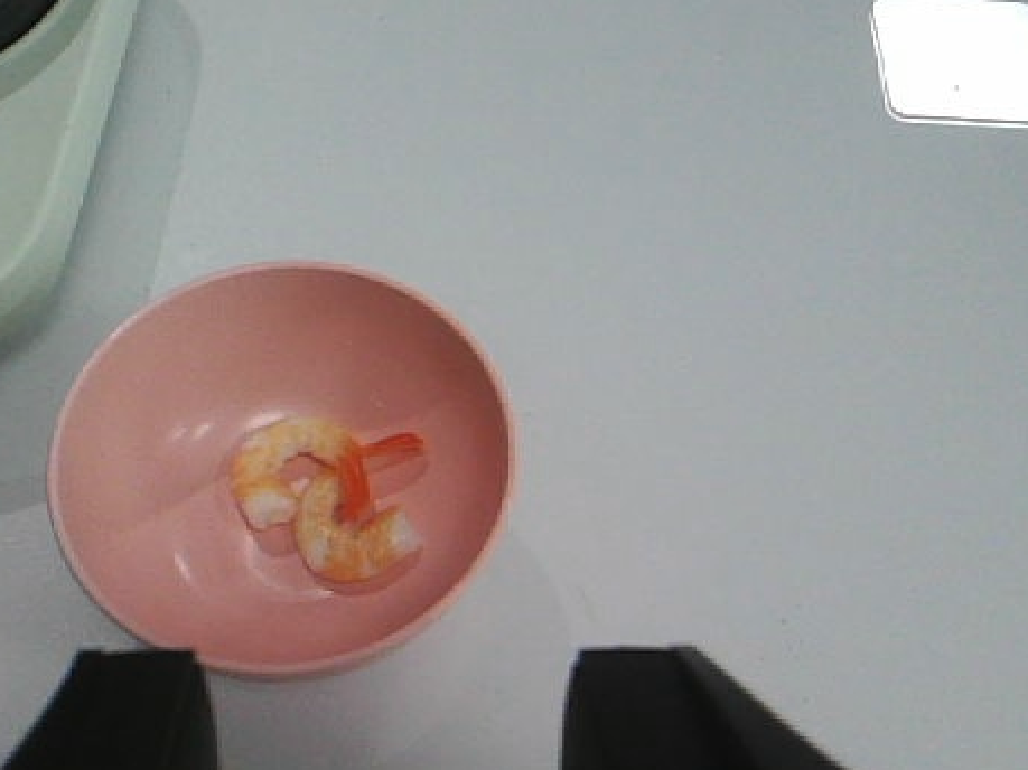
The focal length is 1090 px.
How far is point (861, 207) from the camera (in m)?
0.433
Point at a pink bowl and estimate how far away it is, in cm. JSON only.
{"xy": [251, 348], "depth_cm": 36.5}
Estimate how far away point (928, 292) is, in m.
0.411
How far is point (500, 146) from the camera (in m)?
0.454
